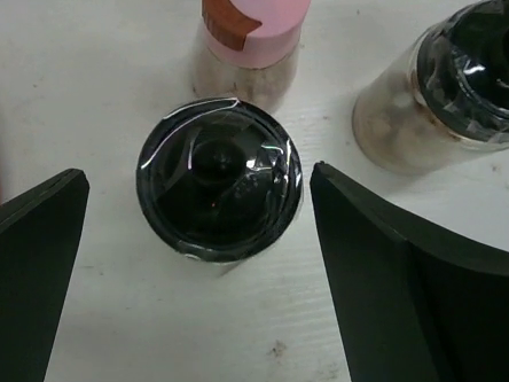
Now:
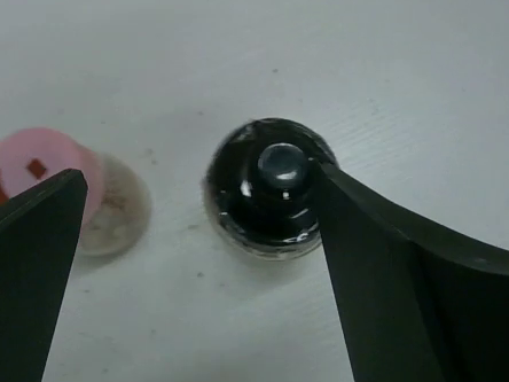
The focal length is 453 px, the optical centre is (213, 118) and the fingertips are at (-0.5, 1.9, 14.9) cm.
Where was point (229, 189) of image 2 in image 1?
[470, 56]
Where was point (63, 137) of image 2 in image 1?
out of view
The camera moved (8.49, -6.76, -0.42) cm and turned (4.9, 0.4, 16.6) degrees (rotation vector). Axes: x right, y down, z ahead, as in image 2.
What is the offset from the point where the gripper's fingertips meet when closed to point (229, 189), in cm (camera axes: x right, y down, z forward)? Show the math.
Match in image 1: (470, 56)
Lens distortion: small
Corrected for the turn = (470, 56) rotated by (-4.9, -0.4, -16.6) degrees = (440, 26)
Parallax in x = 440 - 229 = 211 px
Pixels from centre = 440 - 213 = 227 px
Depth = (focal length * move right - pixels from centre * move ahead) / parallax = (453 * 8.49 - 227 * (-0.42)) / 211 = (3845.97 - (-95.34)) / 211 = 3941.31 / 211 = 18.7 cm
Right of the camera = (x - centre x) * depth / focal length = (229 - 213) * 18.7 / 453 = 0.7 cm
Down from the camera = (y - centre y) * depth / focal length = (189 - 118) * 18.7 / 453 = 2.9 cm
From the fingertips = (right, down, depth) - fingertips = (0.7, 2.9, 18.7) - (-0.5, 1.9, 14.9) = (1.2, 1.0, 3.8) cm
Between the fingers? no
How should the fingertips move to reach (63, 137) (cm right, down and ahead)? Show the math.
Match in image 1: out of view, so can't triangulate
Estimated depth ≈ 20.5 cm
Right of the camera = (x - centre x) * depth / focal length = (63 - 213) * 20.5 / 453 = -6.8 cm
Down from the camera = (y - centre y) * depth / focal length = (137 - 118) * 20.5 / 453 = 0.9 cm
From the fingertips = (right, down, depth) - fingertips = (-6.8, 0.9, 20.5) - (-0.5, 1.9, 14.9) = (-6.3, -1.0, 5.6) cm
Between the fingers? no
